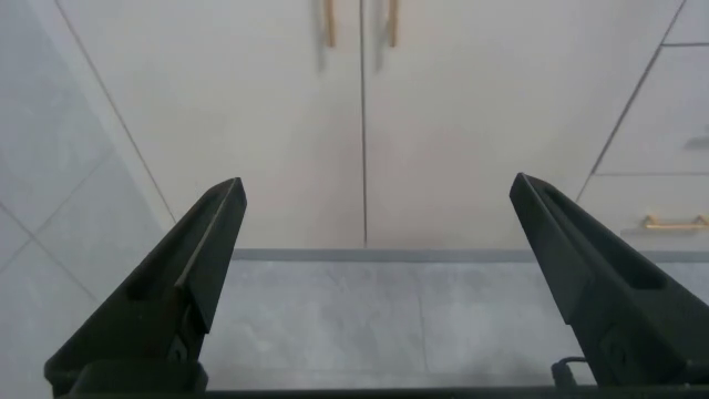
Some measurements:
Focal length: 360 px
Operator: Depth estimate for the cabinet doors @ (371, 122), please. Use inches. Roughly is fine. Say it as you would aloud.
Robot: Twenty-one inches.
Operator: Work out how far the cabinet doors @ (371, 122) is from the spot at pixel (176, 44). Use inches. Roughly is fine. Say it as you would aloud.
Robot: Eleven inches.
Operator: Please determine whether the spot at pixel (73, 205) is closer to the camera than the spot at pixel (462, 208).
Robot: Yep.
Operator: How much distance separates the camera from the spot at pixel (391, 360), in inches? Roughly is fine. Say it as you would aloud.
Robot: Twenty-seven inches.
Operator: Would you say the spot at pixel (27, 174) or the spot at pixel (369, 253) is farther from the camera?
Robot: The spot at pixel (369, 253).
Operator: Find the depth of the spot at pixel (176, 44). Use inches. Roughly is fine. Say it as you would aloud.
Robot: Nineteen inches.
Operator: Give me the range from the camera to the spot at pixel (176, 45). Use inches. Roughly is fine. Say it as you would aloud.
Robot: Nineteen inches.
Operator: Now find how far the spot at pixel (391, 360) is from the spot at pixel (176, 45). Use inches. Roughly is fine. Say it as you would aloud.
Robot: Twenty-five inches.
